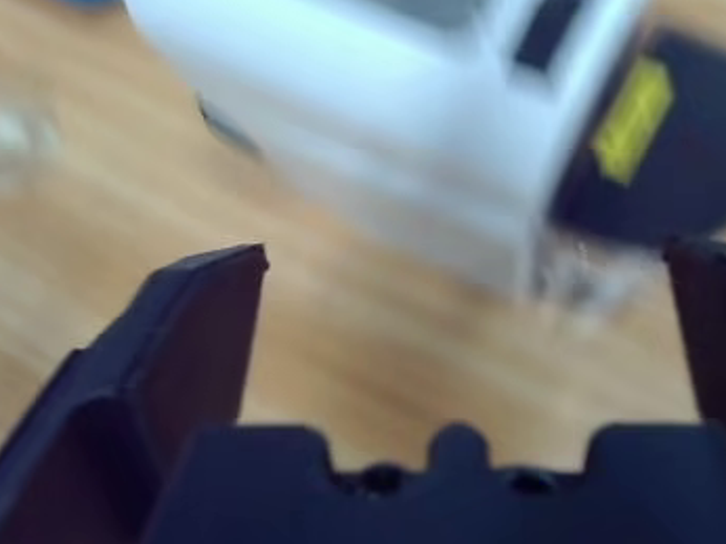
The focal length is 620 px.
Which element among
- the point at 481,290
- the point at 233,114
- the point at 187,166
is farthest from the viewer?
the point at 187,166

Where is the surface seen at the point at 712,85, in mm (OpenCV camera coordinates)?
(137, -74, 230)

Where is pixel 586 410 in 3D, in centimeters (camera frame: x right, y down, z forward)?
(13.7, 8.5, 36.7)

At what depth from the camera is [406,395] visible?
39.4cm

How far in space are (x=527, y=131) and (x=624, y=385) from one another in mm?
224

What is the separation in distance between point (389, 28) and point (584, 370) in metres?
0.25

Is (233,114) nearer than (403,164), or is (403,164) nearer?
(403,164)

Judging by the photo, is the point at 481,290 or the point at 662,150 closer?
the point at 662,150

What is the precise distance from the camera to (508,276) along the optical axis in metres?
0.34

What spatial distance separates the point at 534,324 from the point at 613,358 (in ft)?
0.18

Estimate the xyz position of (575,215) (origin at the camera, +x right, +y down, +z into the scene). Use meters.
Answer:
(0.081, -0.022, 0.231)

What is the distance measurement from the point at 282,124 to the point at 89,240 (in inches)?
9.75

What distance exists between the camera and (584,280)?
0.32 metres

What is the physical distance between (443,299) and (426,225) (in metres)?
0.10

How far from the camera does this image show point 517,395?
37.9 centimetres

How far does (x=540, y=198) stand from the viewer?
22.4cm

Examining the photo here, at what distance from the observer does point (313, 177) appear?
0.35 m

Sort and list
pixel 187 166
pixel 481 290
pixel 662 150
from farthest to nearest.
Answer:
pixel 187 166, pixel 481 290, pixel 662 150

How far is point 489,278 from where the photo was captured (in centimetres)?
37.8

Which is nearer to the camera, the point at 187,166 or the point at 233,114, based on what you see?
the point at 233,114

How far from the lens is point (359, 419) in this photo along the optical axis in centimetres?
39.7

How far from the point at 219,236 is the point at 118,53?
0.584ft

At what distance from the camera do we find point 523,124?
8.12 inches
